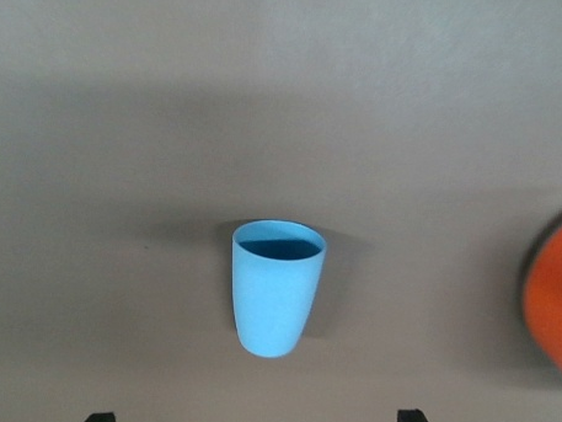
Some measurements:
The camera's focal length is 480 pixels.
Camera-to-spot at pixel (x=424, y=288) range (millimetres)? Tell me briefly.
I'd estimate 439 mm.
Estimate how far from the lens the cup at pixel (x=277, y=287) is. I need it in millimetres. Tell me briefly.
Its depth is about 380 mm.
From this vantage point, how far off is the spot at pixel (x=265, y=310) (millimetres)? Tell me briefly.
Roughly 393 mm from the viewpoint.
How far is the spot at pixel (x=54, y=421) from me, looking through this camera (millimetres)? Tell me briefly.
It's roughly 510 mm from the lens.
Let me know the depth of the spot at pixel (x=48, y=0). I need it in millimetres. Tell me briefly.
It's about 385 mm away.
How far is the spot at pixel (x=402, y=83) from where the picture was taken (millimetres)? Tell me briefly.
I'd say 387 mm.
